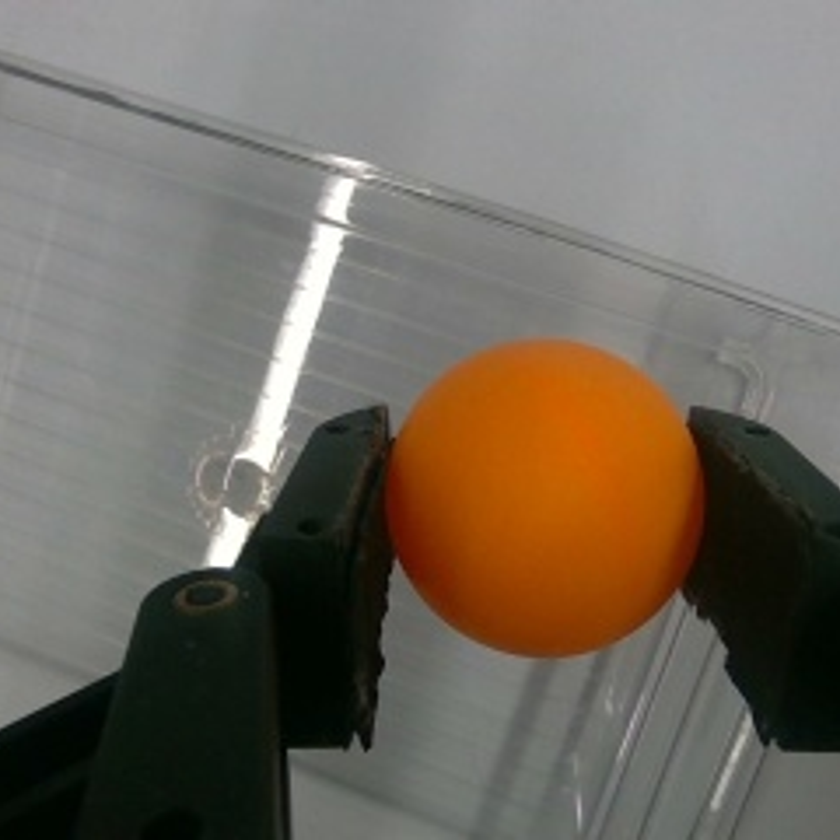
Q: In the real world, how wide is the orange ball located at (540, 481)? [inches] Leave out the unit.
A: 1.4
